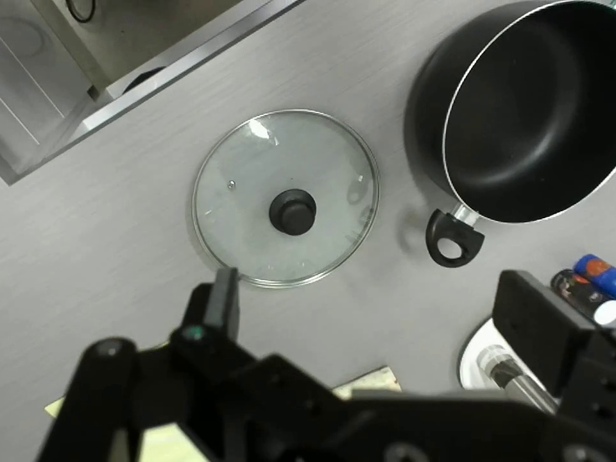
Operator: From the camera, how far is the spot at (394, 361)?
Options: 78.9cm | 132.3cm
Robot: 78.9cm
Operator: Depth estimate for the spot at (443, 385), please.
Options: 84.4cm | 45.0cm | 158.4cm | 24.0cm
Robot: 84.4cm
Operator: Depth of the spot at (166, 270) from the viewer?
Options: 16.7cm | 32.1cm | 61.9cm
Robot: 61.9cm
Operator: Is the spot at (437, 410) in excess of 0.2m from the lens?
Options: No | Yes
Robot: No
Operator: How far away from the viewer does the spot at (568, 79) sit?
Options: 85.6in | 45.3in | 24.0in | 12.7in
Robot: 24.0in
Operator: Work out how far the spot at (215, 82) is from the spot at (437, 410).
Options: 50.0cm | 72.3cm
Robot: 50.0cm
